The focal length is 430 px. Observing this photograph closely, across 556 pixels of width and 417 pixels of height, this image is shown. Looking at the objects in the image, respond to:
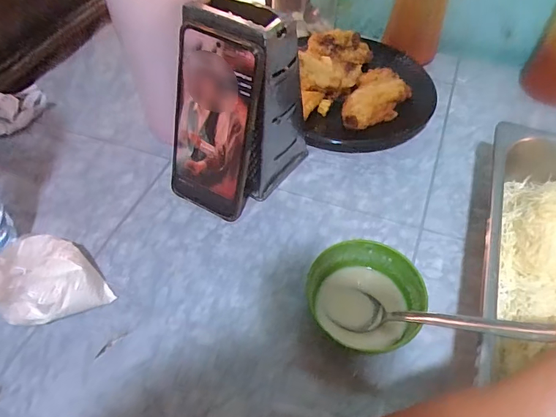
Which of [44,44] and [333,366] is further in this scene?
[44,44]

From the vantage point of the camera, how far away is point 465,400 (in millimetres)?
211

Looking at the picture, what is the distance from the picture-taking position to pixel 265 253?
40.3 centimetres

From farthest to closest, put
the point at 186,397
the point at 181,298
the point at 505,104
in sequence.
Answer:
the point at 505,104, the point at 181,298, the point at 186,397

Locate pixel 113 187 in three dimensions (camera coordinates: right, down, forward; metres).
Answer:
(-0.163, -0.021, 0.442)

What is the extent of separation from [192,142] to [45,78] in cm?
26.4

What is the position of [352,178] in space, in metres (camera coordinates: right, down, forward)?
(0.080, -0.032, 0.457)

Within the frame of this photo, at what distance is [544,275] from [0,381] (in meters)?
0.436

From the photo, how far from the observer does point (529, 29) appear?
0.559 meters

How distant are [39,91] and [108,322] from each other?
0.308m

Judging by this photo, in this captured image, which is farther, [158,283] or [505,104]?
[505,104]

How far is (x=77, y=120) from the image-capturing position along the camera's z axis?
0.505 metres

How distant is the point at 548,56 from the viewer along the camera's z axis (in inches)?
20.18

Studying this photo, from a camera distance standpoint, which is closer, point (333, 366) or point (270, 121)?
point (333, 366)

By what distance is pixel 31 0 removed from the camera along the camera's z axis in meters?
0.529

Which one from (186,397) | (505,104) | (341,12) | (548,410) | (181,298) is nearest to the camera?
(548,410)

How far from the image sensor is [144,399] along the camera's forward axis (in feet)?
1.049

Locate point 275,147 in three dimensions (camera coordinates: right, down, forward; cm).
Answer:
(-0.2, -5.9, 41.9)

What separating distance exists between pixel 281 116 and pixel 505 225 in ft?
0.762

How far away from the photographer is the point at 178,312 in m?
0.369

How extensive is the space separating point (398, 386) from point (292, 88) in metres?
0.272

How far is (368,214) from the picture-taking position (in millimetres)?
429

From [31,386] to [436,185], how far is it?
15.90 inches
